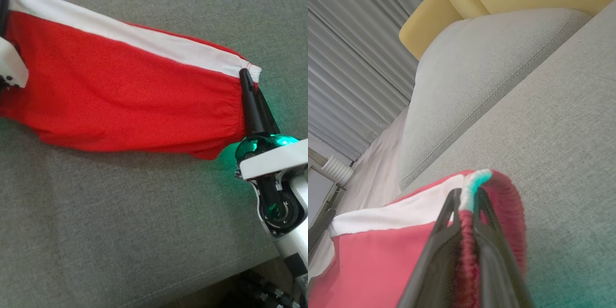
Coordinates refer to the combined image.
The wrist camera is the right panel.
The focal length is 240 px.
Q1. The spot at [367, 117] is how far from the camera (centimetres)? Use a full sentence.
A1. From the viewpoint of this photo, the spot at [367, 117] is 370.3 centimetres away.

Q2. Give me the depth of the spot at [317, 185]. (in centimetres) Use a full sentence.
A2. Seen from the camera, the spot at [317, 185] lies at a depth of 266.2 centimetres.

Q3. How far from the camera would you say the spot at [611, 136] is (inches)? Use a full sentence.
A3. The range from the camera to the spot at [611, 136] is 5.8 inches.

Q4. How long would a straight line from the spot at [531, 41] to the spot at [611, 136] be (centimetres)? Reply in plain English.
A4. Straight-line distance, the spot at [531, 41] to the spot at [611, 136]: 39.1 centimetres.

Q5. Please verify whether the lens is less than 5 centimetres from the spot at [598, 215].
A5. no

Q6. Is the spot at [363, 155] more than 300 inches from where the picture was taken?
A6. no

